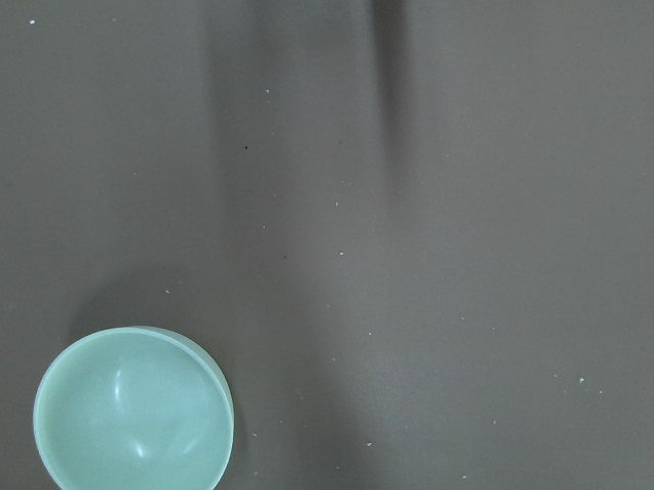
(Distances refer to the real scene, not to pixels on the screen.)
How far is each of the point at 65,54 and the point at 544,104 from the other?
35.0 centimetres

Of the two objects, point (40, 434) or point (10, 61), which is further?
point (10, 61)

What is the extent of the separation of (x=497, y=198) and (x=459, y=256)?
5.0cm

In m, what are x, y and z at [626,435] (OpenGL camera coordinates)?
(0.225, -0.145, -0.354)

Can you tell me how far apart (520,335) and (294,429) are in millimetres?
185

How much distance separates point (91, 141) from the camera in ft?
1.15

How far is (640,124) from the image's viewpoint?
1.099 ft

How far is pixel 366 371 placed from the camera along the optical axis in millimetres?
358

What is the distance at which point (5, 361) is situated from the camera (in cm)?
36.8

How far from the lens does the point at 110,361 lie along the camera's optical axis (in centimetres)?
34.6

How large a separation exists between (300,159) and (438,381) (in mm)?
195

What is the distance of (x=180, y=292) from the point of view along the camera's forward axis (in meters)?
0.36

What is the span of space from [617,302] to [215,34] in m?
0.35

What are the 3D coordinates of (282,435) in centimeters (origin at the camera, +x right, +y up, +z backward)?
(-3.5, -14.8, -36.5)

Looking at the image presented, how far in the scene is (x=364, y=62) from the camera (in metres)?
0.34

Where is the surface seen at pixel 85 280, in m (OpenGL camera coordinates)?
(-0.186, -0.028, -0.361)

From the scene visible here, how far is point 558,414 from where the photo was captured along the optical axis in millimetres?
354

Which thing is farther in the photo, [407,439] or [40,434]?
[407,439]

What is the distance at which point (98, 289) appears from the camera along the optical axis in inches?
14.21

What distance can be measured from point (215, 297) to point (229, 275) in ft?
0.07
